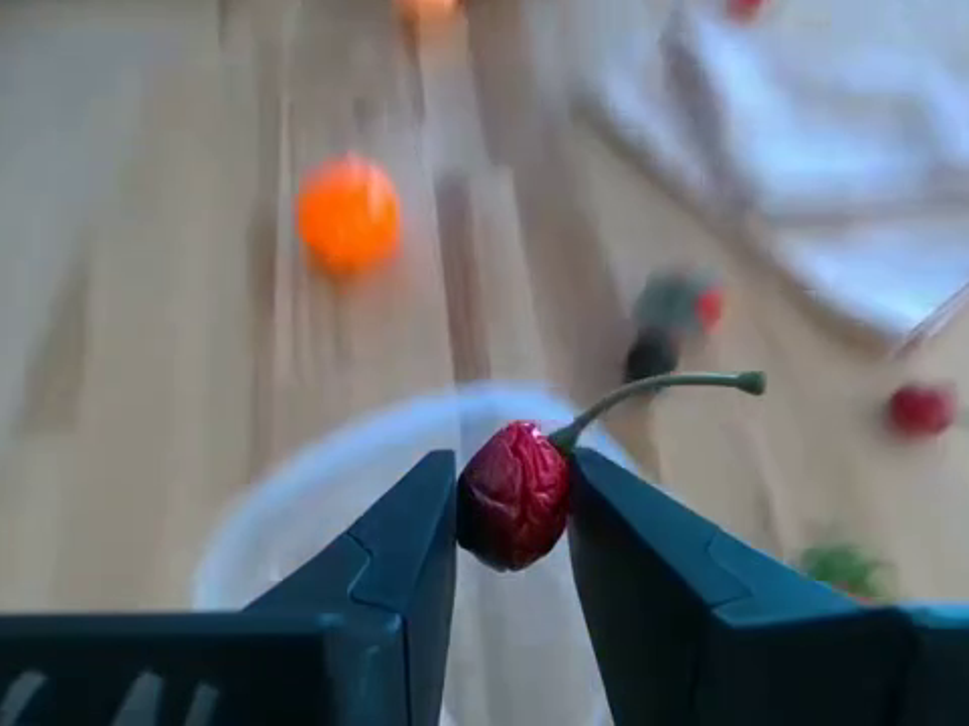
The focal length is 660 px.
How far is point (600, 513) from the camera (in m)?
0.085
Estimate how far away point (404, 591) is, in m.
0.062
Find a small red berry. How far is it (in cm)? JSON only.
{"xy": [513, 482], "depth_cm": 9.8}
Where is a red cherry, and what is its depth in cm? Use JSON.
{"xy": [921, 404], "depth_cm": 28.4}
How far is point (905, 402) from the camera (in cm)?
28.8
